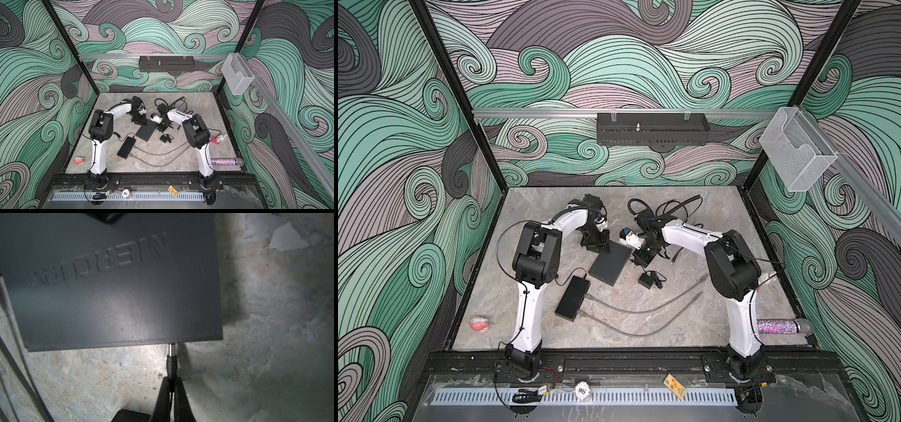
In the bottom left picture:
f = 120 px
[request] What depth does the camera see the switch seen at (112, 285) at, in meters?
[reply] The camera is 0.074 m from the switch seen at (112, 285).
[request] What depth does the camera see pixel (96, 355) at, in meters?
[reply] The camera is 0.118 m from pixel (96, 355).
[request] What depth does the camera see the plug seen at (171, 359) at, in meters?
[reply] The camera is 0.088 m from the plug seen at (171, 359).
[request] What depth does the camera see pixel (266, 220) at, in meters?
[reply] The camera is 0.072 m from pixel (266, 220).
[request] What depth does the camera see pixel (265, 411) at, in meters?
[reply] The camera is 0.092 m from pixel (265, 411).
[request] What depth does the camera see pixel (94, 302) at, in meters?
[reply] The camera is 0.079 m from pixel (94, 302).
